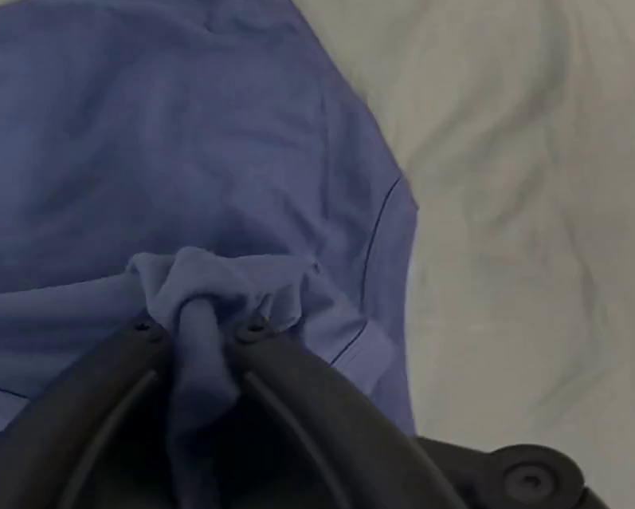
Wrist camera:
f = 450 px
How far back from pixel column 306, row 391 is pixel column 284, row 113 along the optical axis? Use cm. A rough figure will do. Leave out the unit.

13

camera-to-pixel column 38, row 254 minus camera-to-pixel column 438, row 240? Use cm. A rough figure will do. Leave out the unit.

-3

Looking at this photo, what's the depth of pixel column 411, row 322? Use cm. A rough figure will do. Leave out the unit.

19

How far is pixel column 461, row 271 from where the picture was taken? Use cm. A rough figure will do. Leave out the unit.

20

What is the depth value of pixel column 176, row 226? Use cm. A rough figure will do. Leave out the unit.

18

